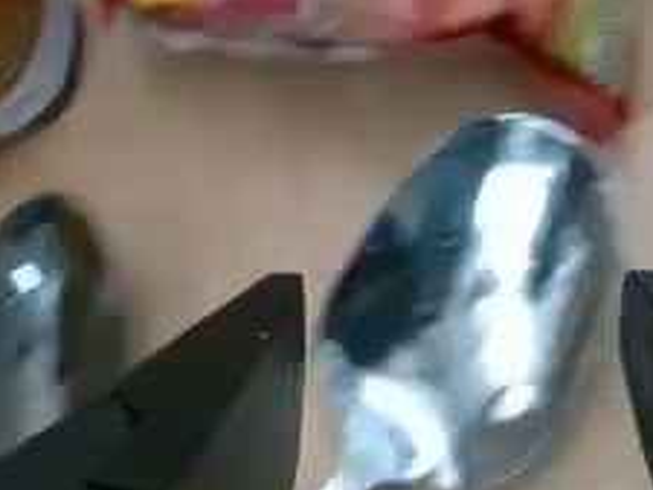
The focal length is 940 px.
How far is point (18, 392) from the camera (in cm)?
15.0
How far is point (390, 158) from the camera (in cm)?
16.7
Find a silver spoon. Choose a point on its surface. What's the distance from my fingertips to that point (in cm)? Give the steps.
Where the fingertips would meet: pixel (460, 306), depth ≈ 10.9 cm
Silver spoon: pixel (471, 302), depth ≈ 13.7 cm
Forward = object depth - fingertip depth = 13.7 - 10.9 = 2.8 cm
Right of the fingertips ≈ 0.4 cm
Down from the fingertips ≈ 0.4 cm
Total distance = √(forward² + right² + down²) = √(2.8² + 0.4² + 0.4²) = 2.9 cm
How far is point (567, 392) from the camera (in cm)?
13.9
